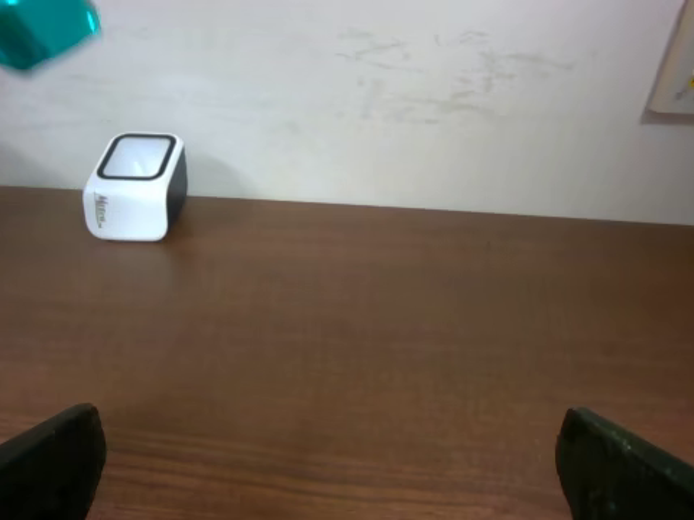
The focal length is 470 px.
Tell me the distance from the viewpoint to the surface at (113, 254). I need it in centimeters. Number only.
48.7
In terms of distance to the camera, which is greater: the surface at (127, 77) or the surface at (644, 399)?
surface at (127, 77)
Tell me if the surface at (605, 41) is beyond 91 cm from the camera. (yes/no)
No.
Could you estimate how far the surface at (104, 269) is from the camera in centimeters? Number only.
46.1
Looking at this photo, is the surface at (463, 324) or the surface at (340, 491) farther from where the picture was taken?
surface at (463, 324)
